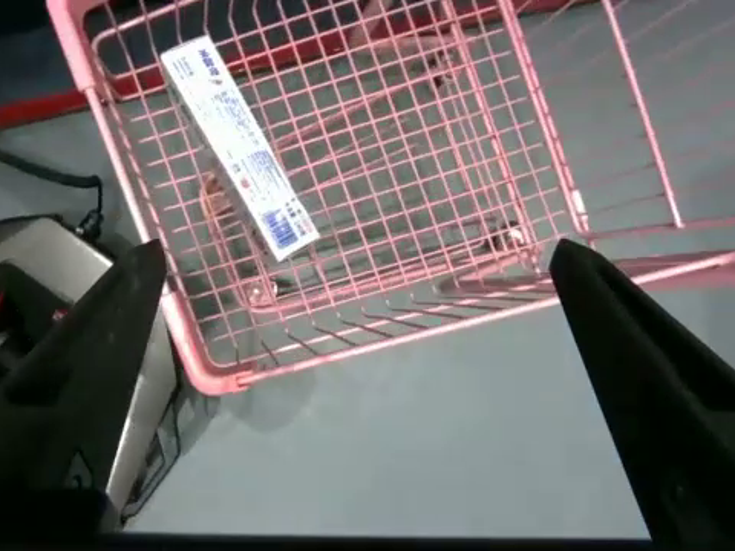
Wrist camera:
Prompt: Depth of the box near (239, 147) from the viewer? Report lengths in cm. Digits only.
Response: 40.8

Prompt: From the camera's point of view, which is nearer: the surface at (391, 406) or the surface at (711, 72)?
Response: surface at (391, 406)

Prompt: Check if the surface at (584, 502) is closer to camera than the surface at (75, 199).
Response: No.

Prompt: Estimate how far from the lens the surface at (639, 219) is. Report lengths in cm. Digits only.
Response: 122.1

